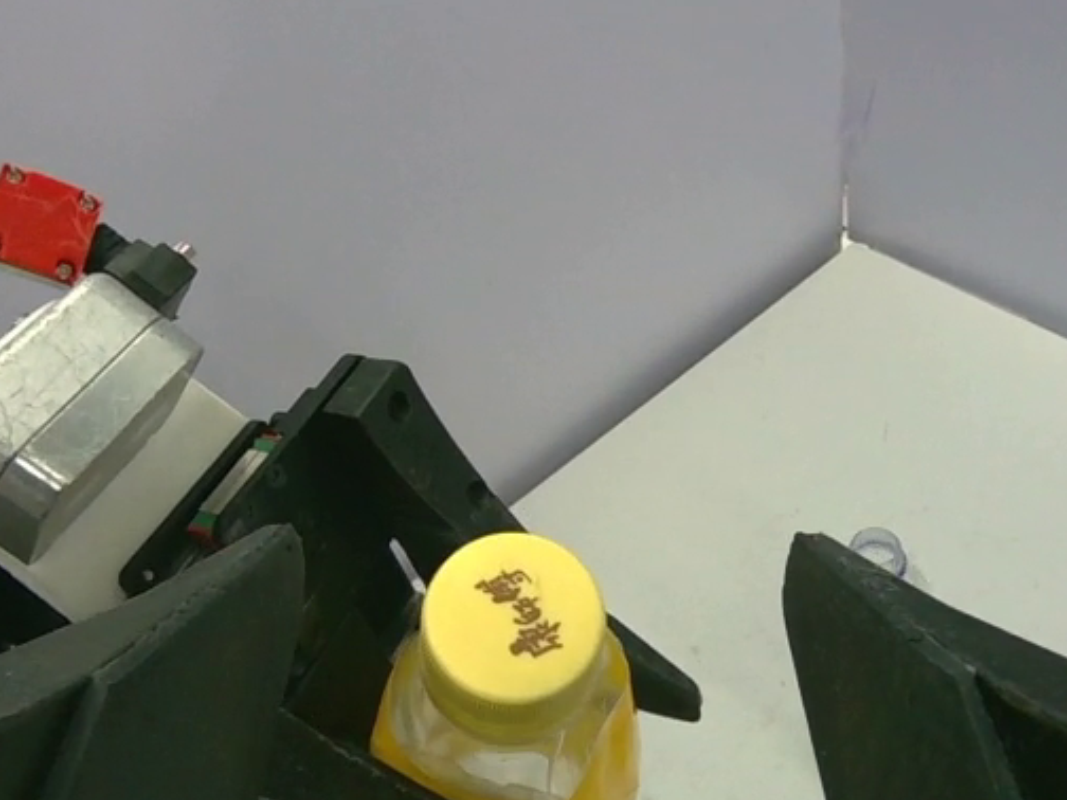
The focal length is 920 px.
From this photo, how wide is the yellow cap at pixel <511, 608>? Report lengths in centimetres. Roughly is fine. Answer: 3 cm
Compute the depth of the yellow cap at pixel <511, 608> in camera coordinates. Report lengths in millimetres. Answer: 148 mm
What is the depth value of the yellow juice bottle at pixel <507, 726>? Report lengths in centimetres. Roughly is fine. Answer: 15 cm
